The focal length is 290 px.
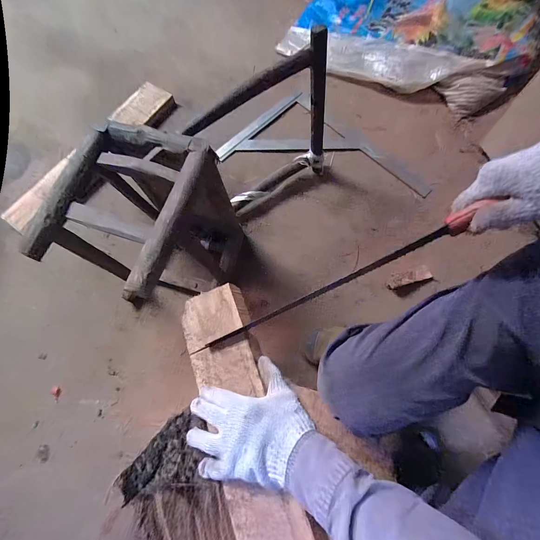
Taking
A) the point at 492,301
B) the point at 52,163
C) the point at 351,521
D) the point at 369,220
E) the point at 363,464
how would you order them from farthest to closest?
the point at 52,163 → the point at 369,220 → the point at 363,464 → the point at 492,301 → the point at 351,521

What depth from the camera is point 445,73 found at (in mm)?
947

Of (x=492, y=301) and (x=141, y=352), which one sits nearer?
(x=492, y=301)

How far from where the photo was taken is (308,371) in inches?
28.80

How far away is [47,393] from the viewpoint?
0.739 metres

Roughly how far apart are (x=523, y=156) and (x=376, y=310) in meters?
0.543

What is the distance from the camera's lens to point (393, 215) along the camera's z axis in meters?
0.886

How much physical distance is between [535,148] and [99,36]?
1.550 meters

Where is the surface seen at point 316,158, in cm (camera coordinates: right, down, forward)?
(14.5, -34.9, 89.3)

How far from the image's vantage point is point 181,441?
41.5cm

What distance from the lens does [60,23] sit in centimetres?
124.1

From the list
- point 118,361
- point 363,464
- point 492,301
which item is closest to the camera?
point 492,301

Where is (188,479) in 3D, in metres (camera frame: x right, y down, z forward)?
(-0.111, 0.285, 0.389)

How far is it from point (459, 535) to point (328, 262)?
2.259 ft

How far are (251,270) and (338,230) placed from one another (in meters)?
0.302

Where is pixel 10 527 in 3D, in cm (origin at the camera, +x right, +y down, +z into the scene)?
(-60.1, 59.8, 66.3)

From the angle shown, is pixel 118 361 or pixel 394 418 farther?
pixel 118 361

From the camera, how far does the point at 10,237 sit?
874mm

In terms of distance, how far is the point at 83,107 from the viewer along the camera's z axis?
1198mm

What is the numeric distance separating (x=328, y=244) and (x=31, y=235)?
717 mm

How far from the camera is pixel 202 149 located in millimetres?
532

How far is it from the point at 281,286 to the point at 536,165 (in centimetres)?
62.3

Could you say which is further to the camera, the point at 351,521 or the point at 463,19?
the point at 463,19
